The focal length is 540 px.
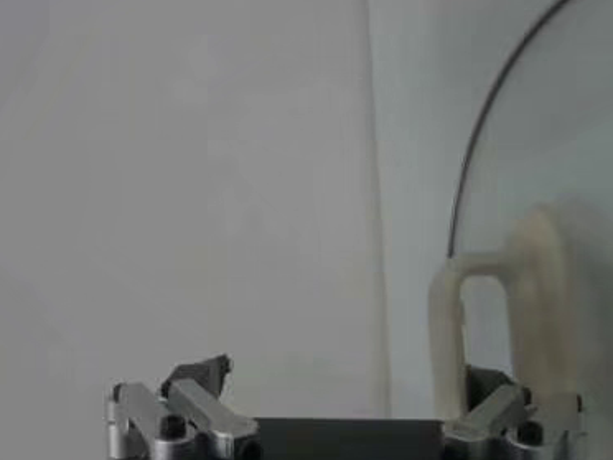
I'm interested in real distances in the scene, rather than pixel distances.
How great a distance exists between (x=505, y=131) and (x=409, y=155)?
139 mm

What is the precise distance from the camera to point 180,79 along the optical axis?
503mm

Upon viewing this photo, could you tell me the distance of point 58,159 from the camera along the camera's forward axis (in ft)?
1.605

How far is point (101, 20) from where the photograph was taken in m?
0.499

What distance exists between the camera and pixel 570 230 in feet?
0.806

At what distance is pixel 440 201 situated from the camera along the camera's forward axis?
1.193 ft

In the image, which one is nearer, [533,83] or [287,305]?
[533,83]

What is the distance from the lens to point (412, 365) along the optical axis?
1.422ft

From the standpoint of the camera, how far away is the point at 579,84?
221 millimetres

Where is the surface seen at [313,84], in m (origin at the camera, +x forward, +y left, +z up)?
(0.512, -0.007, 0.136)

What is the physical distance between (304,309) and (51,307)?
0.224 m

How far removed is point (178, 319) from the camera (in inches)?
19.34

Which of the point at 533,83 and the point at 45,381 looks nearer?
the point at 533,83

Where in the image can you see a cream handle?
[523, 314]

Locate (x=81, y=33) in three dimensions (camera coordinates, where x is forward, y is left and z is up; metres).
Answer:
(0.497, 0.205, 0.178)

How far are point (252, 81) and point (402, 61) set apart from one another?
15.2 centimetres

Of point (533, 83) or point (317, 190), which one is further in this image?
point (317, 190)

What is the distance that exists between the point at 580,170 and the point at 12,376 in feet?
1.554
